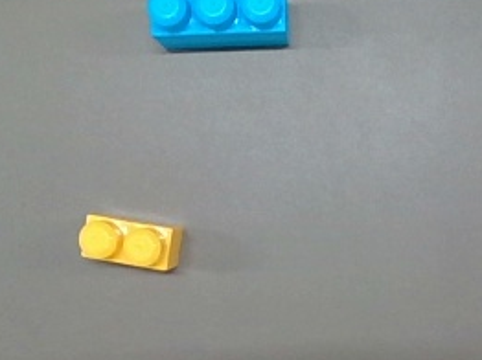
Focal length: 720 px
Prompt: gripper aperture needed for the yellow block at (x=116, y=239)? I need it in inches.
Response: ~1.3 inches

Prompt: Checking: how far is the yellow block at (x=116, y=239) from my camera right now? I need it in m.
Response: ~0.497 meters

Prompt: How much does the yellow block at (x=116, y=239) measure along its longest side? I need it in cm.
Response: ~7.0 centimeters

